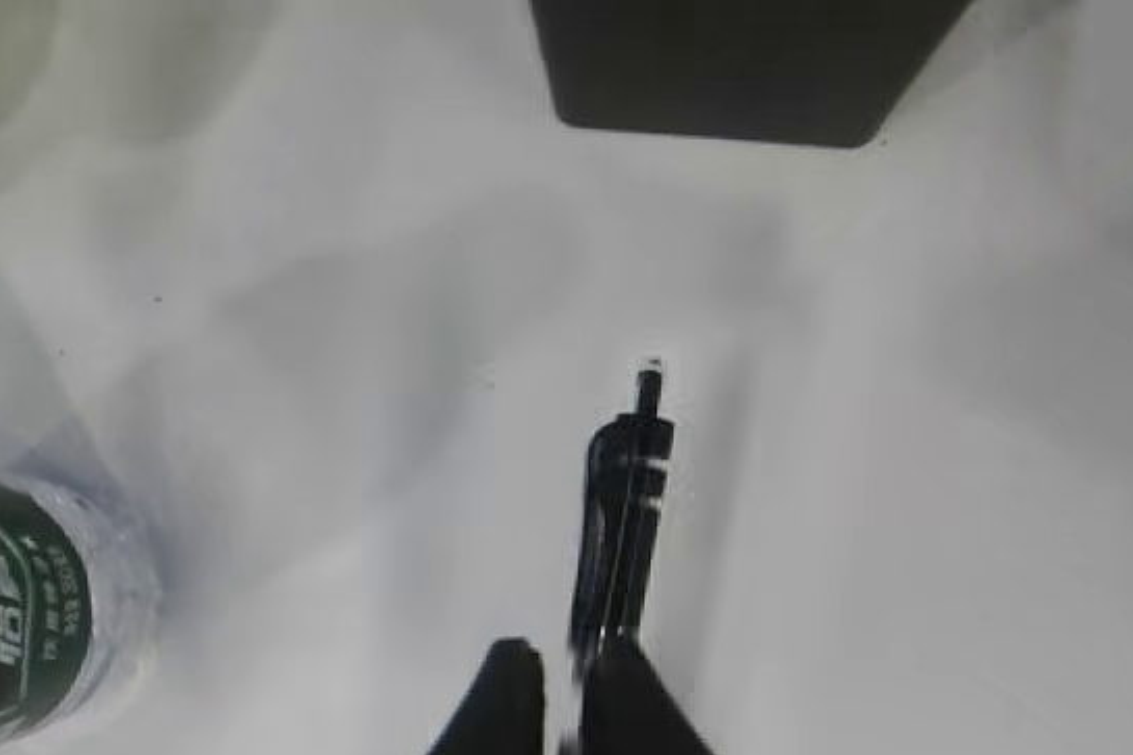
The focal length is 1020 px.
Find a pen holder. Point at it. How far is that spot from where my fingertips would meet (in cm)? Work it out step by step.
Where the fingertips would meet: pixel (555, 666), depth ≈ 12.1 cm
Pen holder: pixel (749, 57), depth ≈ 19.1 cm
Ahead = object depth - fingertip depth = 19.1 - 12.1 = 7.0 cm
Right of the fingertips ≈ 3.5 cm
Down from the fingertips ≈ -9.9 cm
Total distance = sqrt(ahead^2 + right^2 + down^2) = sqrt(7.0^2 + 3.5^2 + (-9.9)^2) = 12.6 cm
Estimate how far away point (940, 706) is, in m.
0.237
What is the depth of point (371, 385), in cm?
24.8
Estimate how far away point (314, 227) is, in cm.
24.8
